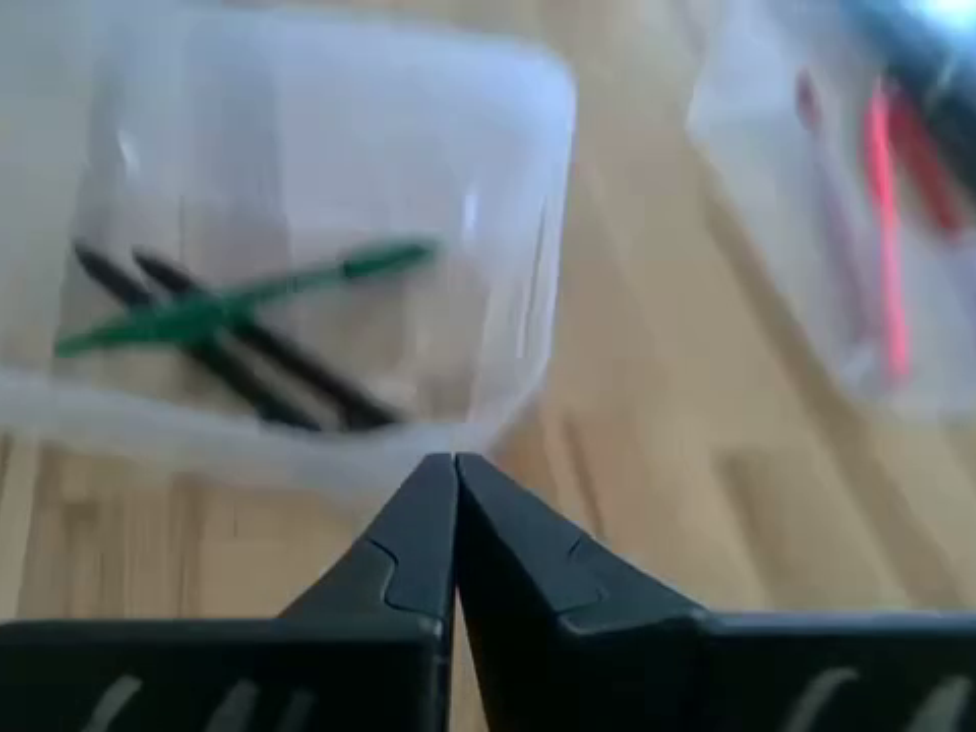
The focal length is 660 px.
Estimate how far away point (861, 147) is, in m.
0.304
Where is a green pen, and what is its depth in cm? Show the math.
Position in the image: (177, 324)
Edge pixels: (58, 355), (437, 253)
Size in the image = sqrt((437 - 58)^2 + (355 - 253)^2) = 392 px
True size ≈ 14.7 cm
Distance = focal length * true size / size in the image = 660 * 14.7 / 392 = 24.8 cm
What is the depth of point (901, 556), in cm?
20.6
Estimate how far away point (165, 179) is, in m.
0.284
